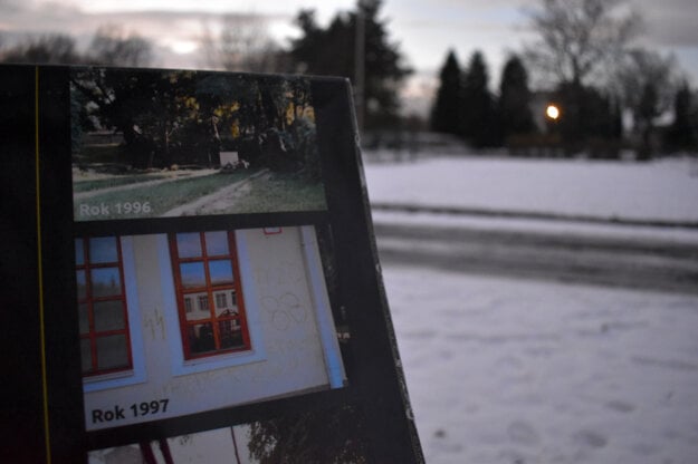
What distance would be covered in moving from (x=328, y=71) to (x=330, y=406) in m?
37.1

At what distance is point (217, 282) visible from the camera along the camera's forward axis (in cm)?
163

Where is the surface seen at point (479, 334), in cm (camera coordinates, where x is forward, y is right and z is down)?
(496, 109, 85)

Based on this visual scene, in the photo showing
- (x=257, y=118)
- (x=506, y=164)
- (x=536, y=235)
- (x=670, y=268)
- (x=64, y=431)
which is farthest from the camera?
(x=506, y=164)

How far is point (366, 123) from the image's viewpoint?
143 ft

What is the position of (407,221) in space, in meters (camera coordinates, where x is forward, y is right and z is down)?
(11.93, 1.16, -0.21)

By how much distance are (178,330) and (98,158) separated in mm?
487

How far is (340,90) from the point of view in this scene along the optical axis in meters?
1.90

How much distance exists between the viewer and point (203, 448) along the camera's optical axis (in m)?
1.51

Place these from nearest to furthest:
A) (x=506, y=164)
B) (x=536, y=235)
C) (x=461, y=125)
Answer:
(x=536, y=235)
(x=506, y=164)
(x=461, y=125)

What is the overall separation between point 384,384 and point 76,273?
35.3 inches

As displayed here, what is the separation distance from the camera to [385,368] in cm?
177

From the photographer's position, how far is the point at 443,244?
9586mm

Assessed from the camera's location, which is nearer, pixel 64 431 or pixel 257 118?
pixel 64 431

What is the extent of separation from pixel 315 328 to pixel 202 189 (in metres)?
0.51

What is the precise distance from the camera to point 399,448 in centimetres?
172

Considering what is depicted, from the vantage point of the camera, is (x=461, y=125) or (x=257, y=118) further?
(x=461, y=125)

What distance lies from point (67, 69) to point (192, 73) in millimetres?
324

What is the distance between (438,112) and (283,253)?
57.0 meters

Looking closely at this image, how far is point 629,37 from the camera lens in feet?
103

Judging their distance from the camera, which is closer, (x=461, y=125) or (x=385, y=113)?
(x=385, y=113)

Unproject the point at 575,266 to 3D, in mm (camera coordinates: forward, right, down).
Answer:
(8031, 3047, 458)

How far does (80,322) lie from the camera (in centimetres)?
147
